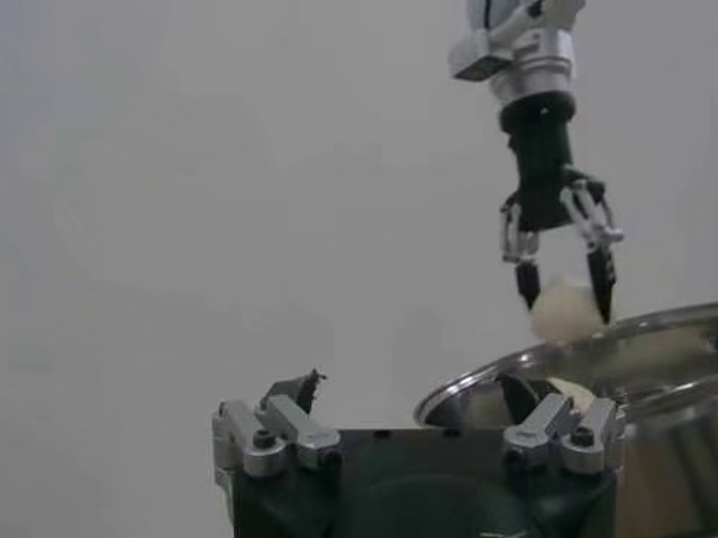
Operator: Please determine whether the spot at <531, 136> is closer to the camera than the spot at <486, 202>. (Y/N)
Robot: Y.
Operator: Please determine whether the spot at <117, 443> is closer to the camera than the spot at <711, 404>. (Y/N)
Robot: N.
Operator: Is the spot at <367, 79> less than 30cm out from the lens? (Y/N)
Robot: N.
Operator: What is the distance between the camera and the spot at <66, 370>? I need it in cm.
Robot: Roughly 68.2cm.
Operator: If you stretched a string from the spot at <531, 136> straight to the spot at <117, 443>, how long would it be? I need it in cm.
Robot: roughly 65.9cm
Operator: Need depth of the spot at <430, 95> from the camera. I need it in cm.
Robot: Somewhere near 76.6cm.
